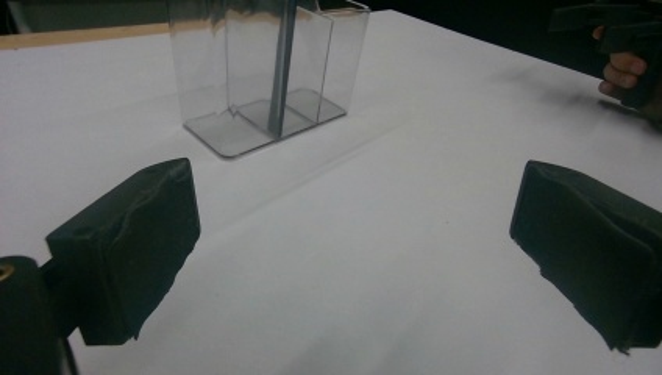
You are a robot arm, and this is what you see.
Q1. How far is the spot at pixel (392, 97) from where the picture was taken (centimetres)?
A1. 34.4 cm

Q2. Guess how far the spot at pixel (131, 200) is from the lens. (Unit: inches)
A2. 2.6 in

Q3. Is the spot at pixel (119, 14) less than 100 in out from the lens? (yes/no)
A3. yes

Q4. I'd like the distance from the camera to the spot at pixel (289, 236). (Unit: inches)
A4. 7.1 in

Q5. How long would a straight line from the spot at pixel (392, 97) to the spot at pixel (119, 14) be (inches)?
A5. 63.5 in

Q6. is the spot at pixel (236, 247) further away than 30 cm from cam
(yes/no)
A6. no

